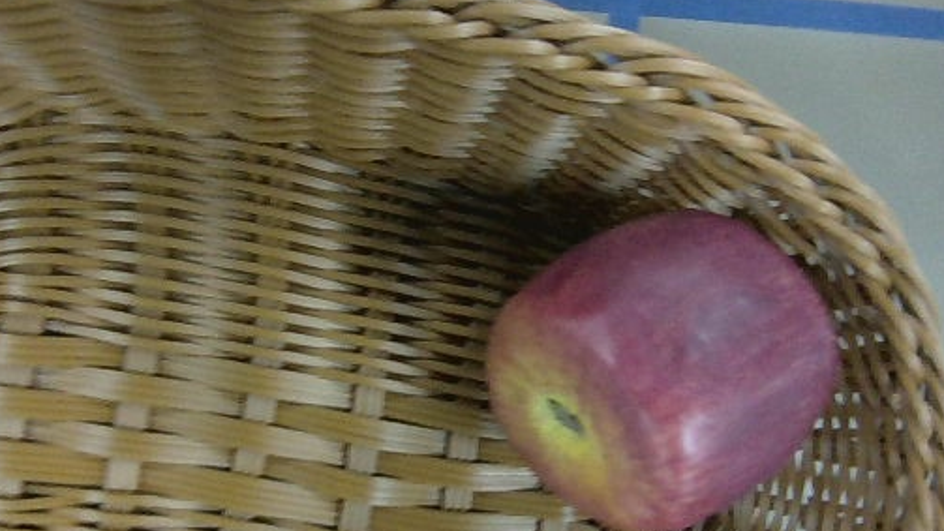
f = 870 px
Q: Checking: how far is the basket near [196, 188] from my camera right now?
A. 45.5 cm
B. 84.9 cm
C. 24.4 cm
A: C. 24.4 cm
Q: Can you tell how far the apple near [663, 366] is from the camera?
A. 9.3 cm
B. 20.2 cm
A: B. 20.2 cm
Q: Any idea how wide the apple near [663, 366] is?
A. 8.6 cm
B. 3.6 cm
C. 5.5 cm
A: A. 8.6 cm
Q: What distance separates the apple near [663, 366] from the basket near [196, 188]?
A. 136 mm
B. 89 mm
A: A. 136 mm
